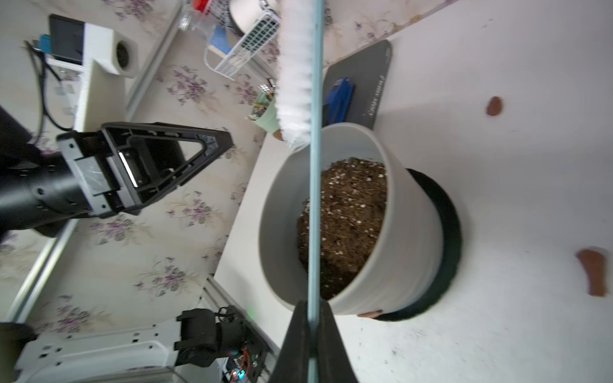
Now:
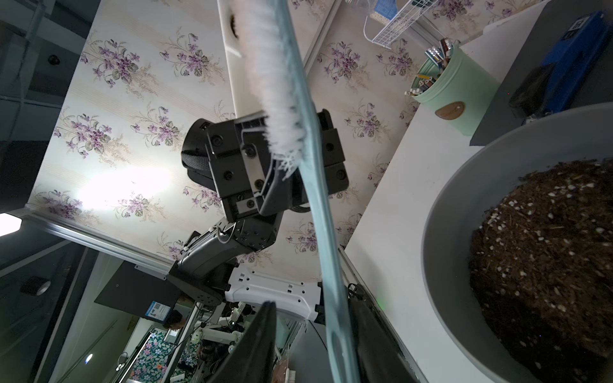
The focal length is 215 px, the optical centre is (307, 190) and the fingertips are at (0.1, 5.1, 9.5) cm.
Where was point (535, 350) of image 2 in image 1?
[332, 286]
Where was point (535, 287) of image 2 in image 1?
[329, 245]
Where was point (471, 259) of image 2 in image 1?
[297, 240]
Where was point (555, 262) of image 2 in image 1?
[336, 225]
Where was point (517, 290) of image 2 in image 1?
[322, 251]
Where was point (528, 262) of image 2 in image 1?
[325, 230]
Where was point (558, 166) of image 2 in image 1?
[332, 165]
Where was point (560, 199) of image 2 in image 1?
[334, 185]
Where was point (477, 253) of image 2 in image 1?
[301, 235]
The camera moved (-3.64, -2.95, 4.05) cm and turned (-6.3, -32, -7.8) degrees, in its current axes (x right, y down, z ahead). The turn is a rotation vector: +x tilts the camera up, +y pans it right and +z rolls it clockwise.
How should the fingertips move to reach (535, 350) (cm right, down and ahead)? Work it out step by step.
Same point in image 1: (332, 286)
Lens distortion: small
Without the rotation = (332, 286) rotated by (6.3, 32, 7.8) degrees = (457, 290)
Parallax in x = 457 - 535 = -78 px
Pixels from centre = 457 - 307 = 150 px
Depth = (focal length * move right - pixels from centre * move ahead) / parallax = (215 * (-3.64) - 150 * 4.05) / (-78) = (-782.6 - 607.5) / (-78) = -1390.1 / (-78) = 17.8 cm
Right of the camera ~ 19.0 cm
Down from the camera ~ 12.4 cm
From the fingertips = (right, down, depth) - fingertips = (19.0, 12.4, 17.8) - (0.1, 5.1, 9.5) = (18.9, 7.3, 8.3) cm
Between the fingers? no
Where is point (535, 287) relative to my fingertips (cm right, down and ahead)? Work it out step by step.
Same point in image 1: (329, 245)
Lens distortion: small
Without the rotation = (329, 245) rotated by (6.3, 32, 7.8) degrees = (462, 242)
Parallax in x = 462 - 535 = -73 px
Pixels from centre = 462 - 307 = 155 px
Depth = (focal length * move right - pixels from centre * move ahead) / parallax = (215 * (-3.64) - 155 * 4.05) / (-73) = (-782.6 - 627.75) / (-73) = -1410.35 / (-73) = 19.3 cm
Right of the camera ~ 20.6 cm
Down from the camera ~ 8.1 cm
From the fingertips = (right, down, depth) - fingertips = (20.6, 8.1, 19.3) - (0.1, 5.1, 9.5) = (20.5, 3.0, 9.8) cm
Between the fingers? no
